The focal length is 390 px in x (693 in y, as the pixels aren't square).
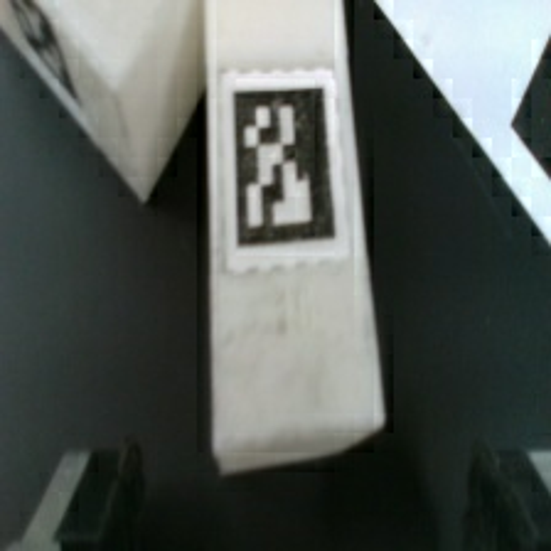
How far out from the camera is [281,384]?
0.228 feet

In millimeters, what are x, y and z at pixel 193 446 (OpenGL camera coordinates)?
(-21, -24, -94)

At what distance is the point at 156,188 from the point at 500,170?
102 millimetres

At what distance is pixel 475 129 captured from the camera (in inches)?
4.80

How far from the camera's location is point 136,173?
0.316 ft

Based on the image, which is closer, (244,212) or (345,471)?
(244,212)

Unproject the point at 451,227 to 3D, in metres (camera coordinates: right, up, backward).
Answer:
(0.050, 0.007, -0.114)

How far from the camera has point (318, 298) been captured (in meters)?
0.074

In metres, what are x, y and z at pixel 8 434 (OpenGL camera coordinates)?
(-0.063, -0.021, -0.090)

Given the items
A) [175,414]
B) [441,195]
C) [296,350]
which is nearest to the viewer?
[296,350]

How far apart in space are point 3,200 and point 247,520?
7.8 cm

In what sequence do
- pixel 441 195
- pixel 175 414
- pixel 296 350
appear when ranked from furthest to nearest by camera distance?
pixel 441 195
pixel 175 414
pixel 296 350

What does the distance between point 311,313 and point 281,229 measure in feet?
0.036

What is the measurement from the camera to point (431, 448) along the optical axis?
3.95 inches

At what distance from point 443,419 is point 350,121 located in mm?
52

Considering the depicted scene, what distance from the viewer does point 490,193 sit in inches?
4.64

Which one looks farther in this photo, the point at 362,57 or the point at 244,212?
the point at 362,57

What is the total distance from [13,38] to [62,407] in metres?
0.062

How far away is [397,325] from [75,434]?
0.271ft

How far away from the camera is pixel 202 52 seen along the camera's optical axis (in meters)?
0.104

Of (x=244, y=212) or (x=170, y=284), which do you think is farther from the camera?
(x=170, y=284)

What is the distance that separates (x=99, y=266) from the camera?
0.330 ft

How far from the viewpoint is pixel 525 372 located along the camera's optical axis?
0.107m
